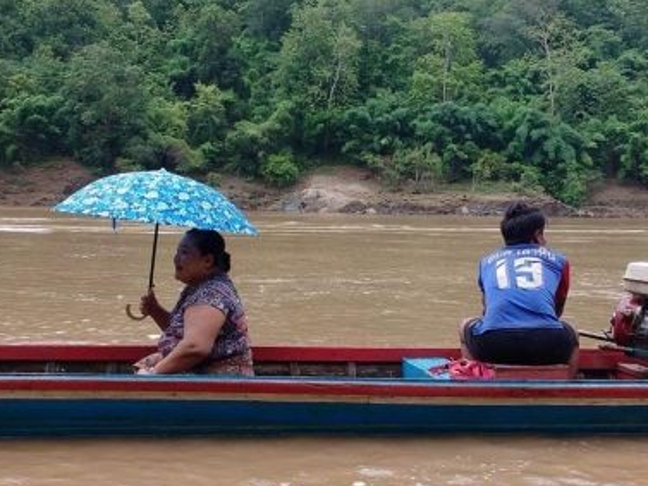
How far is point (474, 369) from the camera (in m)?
6.430
